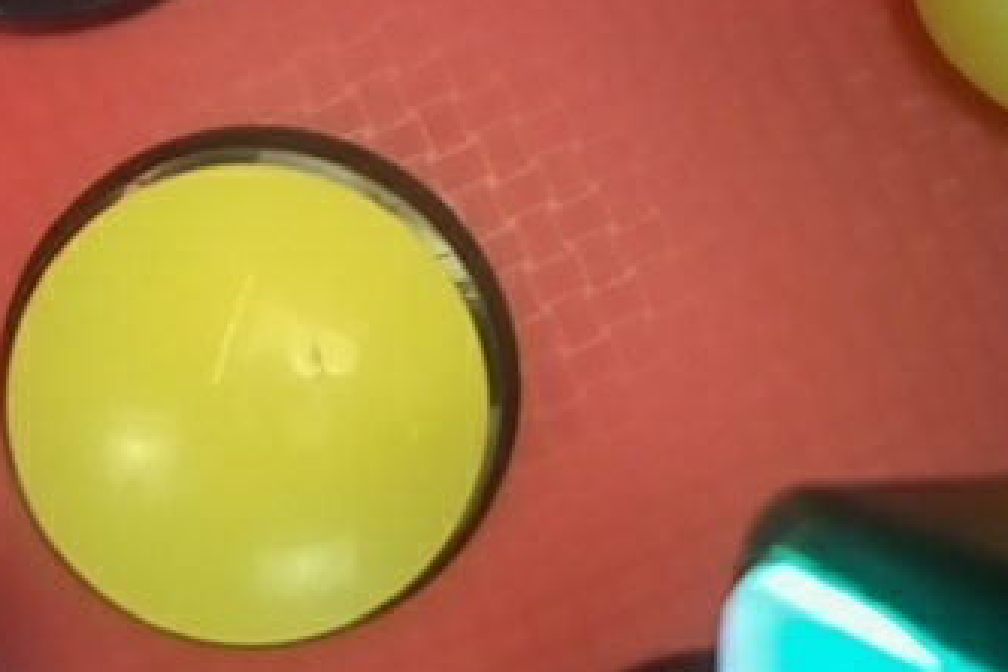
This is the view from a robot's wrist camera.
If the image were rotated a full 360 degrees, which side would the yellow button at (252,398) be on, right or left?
left
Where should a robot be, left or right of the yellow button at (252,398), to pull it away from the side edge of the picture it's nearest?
right
